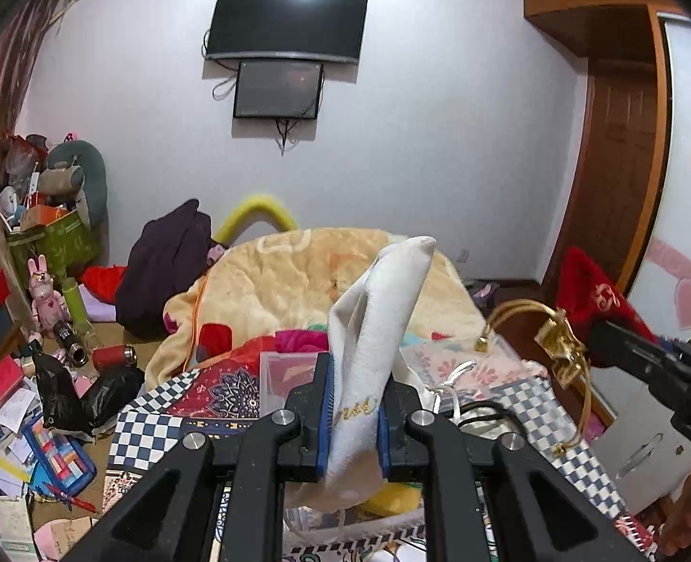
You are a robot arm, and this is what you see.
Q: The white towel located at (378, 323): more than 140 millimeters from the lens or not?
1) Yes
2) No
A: 2) No
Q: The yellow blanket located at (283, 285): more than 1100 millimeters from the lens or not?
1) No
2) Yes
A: 1) No
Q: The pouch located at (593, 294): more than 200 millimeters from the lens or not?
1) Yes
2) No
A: 2) No
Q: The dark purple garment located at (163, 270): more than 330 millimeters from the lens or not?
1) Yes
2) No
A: 1) Yes
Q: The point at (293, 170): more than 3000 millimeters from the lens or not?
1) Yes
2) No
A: 2) No
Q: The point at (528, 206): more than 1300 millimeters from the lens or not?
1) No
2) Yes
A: 2) Yes
